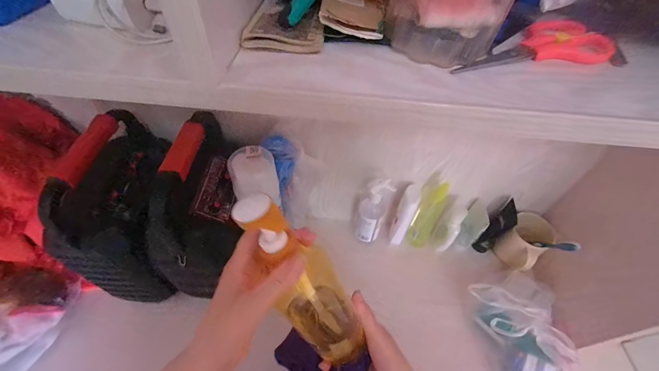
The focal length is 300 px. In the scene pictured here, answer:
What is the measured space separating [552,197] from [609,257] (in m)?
0.139

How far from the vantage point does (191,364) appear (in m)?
0.248

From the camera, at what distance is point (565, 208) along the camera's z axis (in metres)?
0.594

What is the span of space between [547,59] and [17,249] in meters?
0.771

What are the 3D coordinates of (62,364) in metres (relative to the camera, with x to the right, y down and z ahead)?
(-0.547, 0.367, 0.608)

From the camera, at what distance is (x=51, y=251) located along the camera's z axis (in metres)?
0.416

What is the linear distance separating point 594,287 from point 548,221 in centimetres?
14.6

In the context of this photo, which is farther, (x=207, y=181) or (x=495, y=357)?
(x=495, y=357)

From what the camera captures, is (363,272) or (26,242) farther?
(363,272)

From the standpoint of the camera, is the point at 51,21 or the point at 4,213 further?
the point at 4,213

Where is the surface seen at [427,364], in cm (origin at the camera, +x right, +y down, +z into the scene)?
(19.8, 36.1, 60.0)

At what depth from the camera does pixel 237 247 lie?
0.281m

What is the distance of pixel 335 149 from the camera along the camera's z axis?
1.810 ft

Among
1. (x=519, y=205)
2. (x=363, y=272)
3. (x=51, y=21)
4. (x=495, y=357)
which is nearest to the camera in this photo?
(x=51, y=21)

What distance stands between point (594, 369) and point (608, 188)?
1.350 metres

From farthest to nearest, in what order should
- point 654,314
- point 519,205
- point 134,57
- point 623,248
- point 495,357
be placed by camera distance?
1. point 519,205
2. point 495,357
3. point 623,248
4. point 654,314
5. point 134,57

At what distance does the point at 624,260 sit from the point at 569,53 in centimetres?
46.8

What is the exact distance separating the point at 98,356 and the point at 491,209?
921mm

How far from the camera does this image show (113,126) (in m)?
0.456

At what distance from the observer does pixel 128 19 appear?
0.632 ft

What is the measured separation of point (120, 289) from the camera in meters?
0.518

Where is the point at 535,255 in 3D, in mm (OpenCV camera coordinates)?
(414, 141, 596)

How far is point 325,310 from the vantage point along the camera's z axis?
34.3 cm
